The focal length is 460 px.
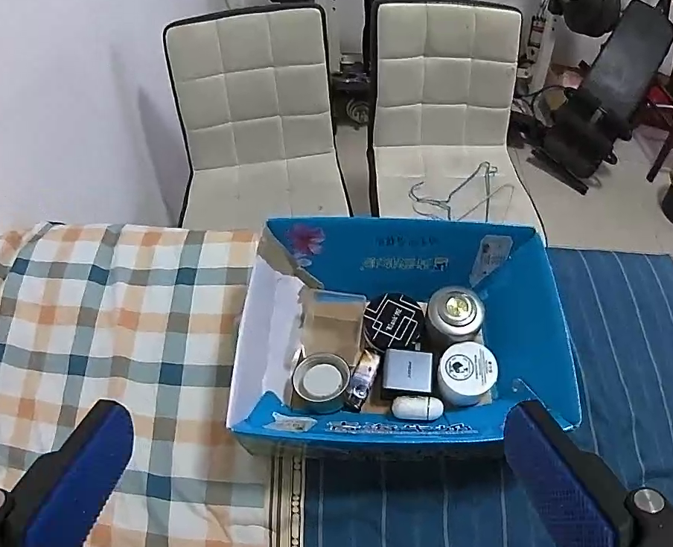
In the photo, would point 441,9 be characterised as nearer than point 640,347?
No

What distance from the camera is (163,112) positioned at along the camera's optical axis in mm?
1278

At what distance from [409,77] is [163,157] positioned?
0.78 m

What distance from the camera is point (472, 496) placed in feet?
1.45

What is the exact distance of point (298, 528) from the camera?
1.394 ft

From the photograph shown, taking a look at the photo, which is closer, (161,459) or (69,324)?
(161,459)

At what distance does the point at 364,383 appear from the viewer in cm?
51.0

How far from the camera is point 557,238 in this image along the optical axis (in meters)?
1.58

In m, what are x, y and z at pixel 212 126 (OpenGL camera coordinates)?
(-0.320, 0.384, -1.112)

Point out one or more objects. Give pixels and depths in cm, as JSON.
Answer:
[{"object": "checked cloth", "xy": [90, 330], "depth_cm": 55.5}, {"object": "black round case", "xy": [395, 322], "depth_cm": 53.6}, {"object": "silver tin", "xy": [455, 311], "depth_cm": 50.8}, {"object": "white-lidded tin", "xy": [470, 370], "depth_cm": 48.2}, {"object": "grey square box", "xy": [406, 370], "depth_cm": 50.0}, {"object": "small open tin", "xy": [321, 382], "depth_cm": 49.3}]

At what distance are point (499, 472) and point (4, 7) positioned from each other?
3.329ft

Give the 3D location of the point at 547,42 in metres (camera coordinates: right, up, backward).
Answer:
(0.990, 1.064, -1.756)

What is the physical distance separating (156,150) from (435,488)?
1198 mm

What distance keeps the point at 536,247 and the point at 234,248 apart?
40.6 cm

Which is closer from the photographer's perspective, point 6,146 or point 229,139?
point 6,146

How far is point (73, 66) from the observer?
78.0 cm

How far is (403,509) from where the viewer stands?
43.6cm

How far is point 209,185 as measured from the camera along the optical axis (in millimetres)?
1163
